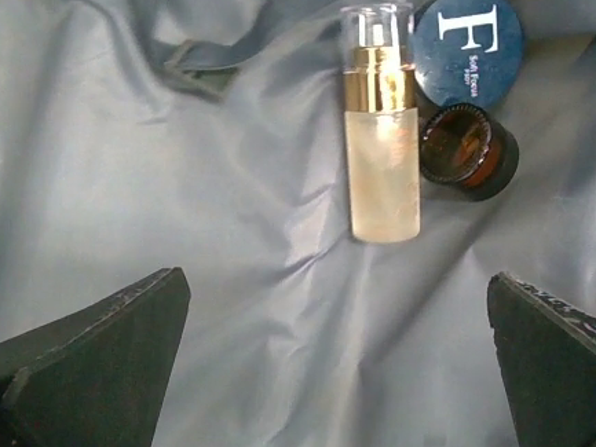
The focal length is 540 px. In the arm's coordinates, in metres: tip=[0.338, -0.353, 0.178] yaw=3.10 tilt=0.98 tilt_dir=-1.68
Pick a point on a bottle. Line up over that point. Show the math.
Bottle: pixel (375, 30)
Spot straight below the gripper: (310, 280)
Offset right in the picture: about 0.026 m
Offset up in the picture: about 0.119 m
Picture right, in the arm's axes = (cos(yaw), sin(yaw)) = (cos(3.10), sin(3.10)) = (-0.999, 0.042)
Picture up, in the arm's axes = (-sin(yaw), cos(yaw)) = (-0.042, -0.999)
Move = offset right * picture right + offset up * picture up = 0.026 * (-0.999, 0.042) + 0.119 * (-0.042, -0.999) = (-0.031, -0.118) m
Target = tip + move = (0.338, -0.353) + (-0.031, -0.118) = (0.307, -0.471) m
Length of the move = sqrt((-0.031)^2 + (-0.118)^2) = 0.122 m
Lined up already (within 0.02 m)? 0.122 >= 0.02, so no
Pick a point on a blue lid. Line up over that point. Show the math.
Blue lid: pixel (467, 41)
Spot straight below the gripper: (310, 280)
Offset right in the picture: about 0.078 m
Offset up in the picture: about 0.125 m
Picture right, in the arm's axes = (cos(yaw), sin(yaw)) = (cos(3.10), sin(3.10)) = (-0.999, 0.042)
Picture up, in the arm's axes = (-sin(yaw), cos(yaw)) = (-0.042, -0.999)
Move = offset right * picture right + offset up * picture up = 0.078 * (-0.999, 0.042) + 0.125 * (-0.042, -0.999) = (-0.083, -0.122) m
Target = tip + move = (0.338, -0.353) + (-0.083, -0.122) = (0.255, -0.475) m
Length of the move = sqrt((-0.083)^2 + (-0.122)^2) = 0.148 m
Lined up already (within 0.02 m)? 0.148 >= 0.02, so no
